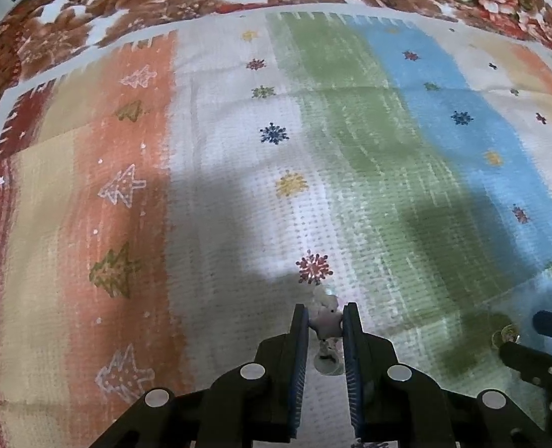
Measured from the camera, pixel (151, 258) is 0.192 m away.
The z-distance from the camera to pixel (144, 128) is 0.250 m.
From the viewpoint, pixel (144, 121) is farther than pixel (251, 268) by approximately 0.066 m.
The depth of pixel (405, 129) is 0.250 m.
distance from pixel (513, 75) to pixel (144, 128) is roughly 0.491 m
